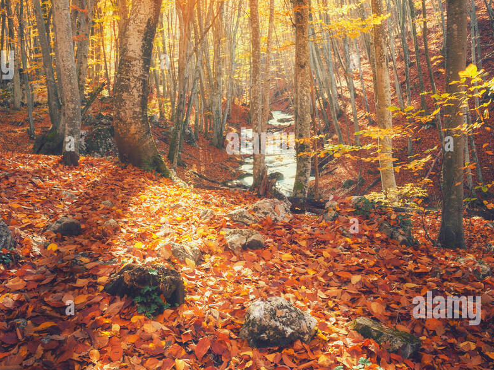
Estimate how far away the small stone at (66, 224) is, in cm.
371.7
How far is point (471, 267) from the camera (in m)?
4.07
